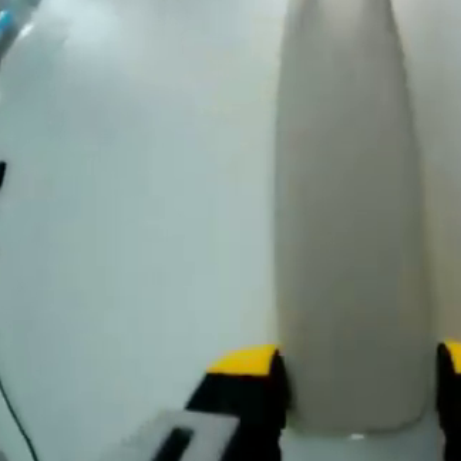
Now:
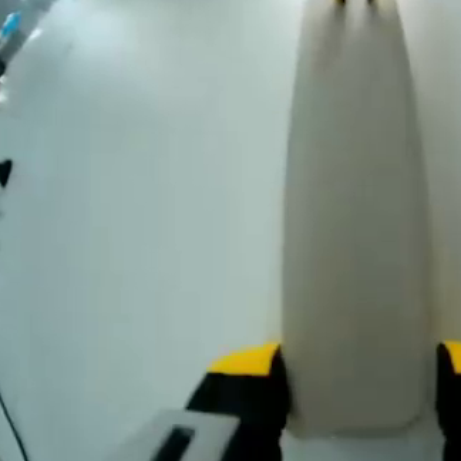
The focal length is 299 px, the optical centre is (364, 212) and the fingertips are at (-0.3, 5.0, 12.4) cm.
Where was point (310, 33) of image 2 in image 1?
[297, 20]
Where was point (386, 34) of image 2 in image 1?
[377, 20]
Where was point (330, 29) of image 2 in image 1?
[318, 15]
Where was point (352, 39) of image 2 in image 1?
[342, 26]
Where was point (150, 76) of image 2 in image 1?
[139, 70]
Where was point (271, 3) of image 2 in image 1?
out of view
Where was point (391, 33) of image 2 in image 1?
[383, 18]
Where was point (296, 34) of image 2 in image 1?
[283, 21]
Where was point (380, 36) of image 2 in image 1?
[371, 22]
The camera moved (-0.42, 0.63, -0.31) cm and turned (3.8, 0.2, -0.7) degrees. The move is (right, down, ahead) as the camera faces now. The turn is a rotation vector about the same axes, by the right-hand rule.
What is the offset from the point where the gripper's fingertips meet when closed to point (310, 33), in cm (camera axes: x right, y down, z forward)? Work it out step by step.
Match in image 1: (297, 20)
Lens distortion: too large to triangulate
Estimated depth ~ 13.5 cm
Right of the camera ~ -2.8 cm
Down from the camera ~ -9.4 cm
Offset = (right, down, depth) - fingertips = (-2.8, -9.4, 13.5) - (-0.3, 5.0, 12.4) = (-2.5, -14.4, 1.1) cm
Would closing now pinch that exact spot? no
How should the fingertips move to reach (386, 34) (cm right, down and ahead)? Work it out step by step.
Match in image 1: (377, 20)
Lens distortion: too large to triangulate
Estimated depth ~ 13.3 cm
Right of the camera ~ 1.1 cm
Down from the camera ~ -9.1 cm
Offset = (right, down, depth) - fingertips = (1.1, -9.1, 13.3) - (-0.3, 5.0, 12.4) = (1.4, -14.1, 0.9) cm
Would closing now pinch that exact spot? no
